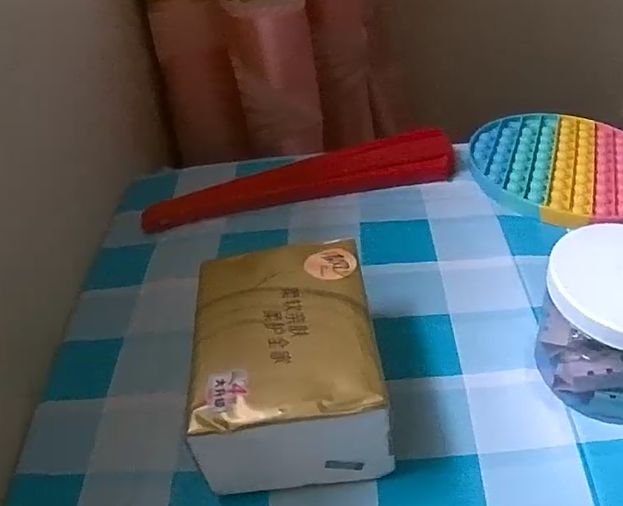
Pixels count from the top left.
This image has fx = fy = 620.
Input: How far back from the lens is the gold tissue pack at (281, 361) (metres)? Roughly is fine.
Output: 0.28 metres
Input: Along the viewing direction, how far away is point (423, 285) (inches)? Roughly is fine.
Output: 16 inches
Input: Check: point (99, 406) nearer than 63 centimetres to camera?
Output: yes
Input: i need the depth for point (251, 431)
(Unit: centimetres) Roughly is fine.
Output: 26 centimetres
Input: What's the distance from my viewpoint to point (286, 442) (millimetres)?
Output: 267 millimetres
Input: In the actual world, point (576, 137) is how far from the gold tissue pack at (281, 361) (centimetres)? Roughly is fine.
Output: 42 centimetres
